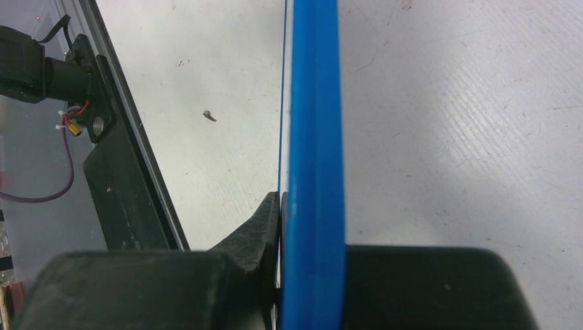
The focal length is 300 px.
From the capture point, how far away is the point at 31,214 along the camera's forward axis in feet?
2.060

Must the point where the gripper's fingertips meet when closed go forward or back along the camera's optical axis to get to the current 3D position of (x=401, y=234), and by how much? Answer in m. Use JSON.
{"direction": "forward", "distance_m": 0.098}

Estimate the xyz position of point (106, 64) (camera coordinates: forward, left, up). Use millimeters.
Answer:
(487, 301, 166)

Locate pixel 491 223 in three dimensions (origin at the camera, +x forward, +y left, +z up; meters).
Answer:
(0.215, -0.148, -0.043)

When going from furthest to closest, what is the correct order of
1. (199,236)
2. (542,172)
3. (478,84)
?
1. (199,236)
2. (478,84)
3. (542,172)

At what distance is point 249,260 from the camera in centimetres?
7.1

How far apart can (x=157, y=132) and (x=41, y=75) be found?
192mm

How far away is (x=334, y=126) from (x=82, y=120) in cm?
58.1

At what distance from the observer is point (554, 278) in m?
0.196

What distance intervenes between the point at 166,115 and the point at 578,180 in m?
0.424

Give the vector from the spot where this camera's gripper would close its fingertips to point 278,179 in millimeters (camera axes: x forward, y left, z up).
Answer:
(160, 9, 3)

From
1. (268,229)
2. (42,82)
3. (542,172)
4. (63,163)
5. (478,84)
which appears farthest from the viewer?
(63,163)

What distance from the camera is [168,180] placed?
0.401 metres

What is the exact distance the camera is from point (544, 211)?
0.657 ft

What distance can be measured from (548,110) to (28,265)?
34.55 inches

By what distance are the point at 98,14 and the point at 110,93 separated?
0.530 feet

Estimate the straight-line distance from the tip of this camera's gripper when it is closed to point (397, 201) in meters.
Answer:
0.138

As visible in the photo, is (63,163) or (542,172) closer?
(542,172)

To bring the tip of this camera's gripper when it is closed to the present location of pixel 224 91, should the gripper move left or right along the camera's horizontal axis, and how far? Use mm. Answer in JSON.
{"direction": "left", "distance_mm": 74}

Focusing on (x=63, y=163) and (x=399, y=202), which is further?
(x=63, y=163)

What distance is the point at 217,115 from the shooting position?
35.8 cm

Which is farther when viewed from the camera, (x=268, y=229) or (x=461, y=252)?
(x=268, y=229)

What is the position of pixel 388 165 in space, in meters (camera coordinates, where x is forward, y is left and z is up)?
(0.254, -0.084, -0.001)

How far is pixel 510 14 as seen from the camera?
8.39 inches

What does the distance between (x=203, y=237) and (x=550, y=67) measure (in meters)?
0.360

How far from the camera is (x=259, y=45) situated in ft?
1.080

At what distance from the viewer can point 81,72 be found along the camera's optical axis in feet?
1.569
